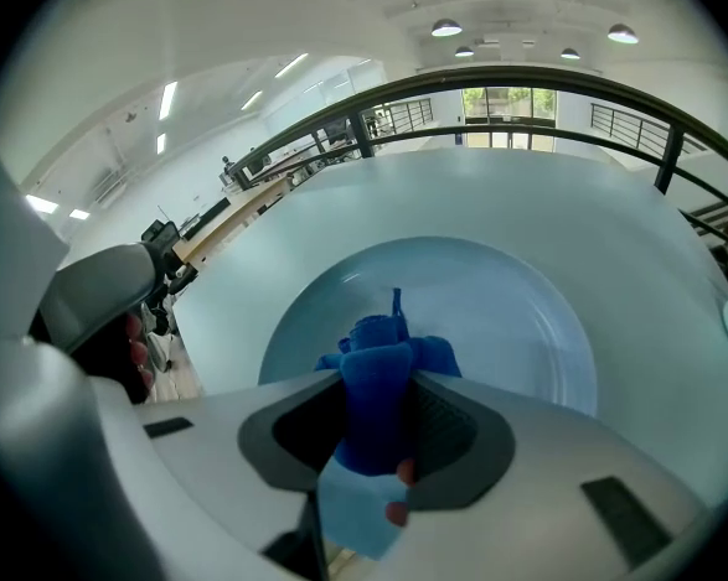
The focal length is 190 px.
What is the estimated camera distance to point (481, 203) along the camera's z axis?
0.807 ft

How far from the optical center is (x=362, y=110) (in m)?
0.636

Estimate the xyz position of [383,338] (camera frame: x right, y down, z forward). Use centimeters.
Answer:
(1.1, 2.8, 10.5)

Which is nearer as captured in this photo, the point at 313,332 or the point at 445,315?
the point at 445,315

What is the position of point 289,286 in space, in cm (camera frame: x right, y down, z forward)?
(-10.8, -0.4, 26.1)

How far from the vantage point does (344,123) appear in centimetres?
272.7

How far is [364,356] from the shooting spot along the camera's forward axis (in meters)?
0.094

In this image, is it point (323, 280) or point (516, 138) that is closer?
point (323, 280)

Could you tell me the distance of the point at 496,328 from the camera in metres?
0.132

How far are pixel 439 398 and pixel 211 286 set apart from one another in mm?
479

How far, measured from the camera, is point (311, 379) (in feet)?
0.285

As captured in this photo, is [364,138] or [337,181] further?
[364,138]

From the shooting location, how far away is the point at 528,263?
0.519ft

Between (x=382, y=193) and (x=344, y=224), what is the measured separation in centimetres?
12.3

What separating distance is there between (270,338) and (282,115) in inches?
291.98

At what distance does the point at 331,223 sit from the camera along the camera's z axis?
344 millimetres

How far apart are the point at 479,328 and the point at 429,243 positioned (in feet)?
0.316

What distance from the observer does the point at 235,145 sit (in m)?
4.080

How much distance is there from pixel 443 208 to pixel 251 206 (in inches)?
42.92

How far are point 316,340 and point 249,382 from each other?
0.314ft

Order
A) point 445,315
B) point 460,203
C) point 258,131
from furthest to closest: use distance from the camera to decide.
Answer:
point 258,131
point 460,203
point 445,315

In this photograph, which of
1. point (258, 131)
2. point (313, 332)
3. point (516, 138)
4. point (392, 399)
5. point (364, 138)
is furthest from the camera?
point (258, 131)

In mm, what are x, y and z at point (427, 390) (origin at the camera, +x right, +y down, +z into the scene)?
(28, 46, 77)
